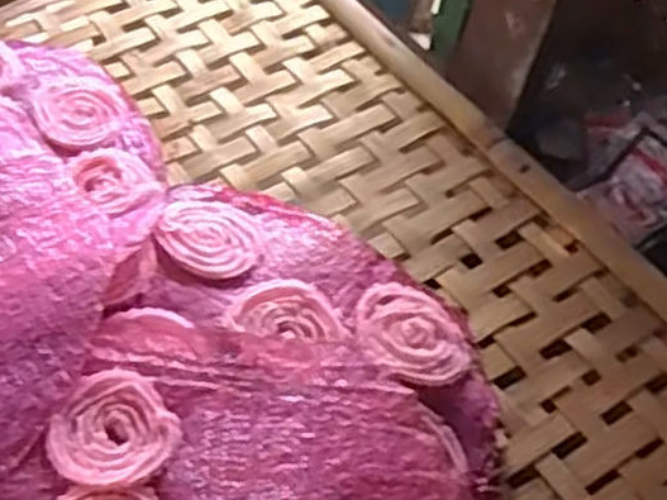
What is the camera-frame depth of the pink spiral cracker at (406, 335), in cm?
62.9
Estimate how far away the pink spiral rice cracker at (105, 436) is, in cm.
55.9
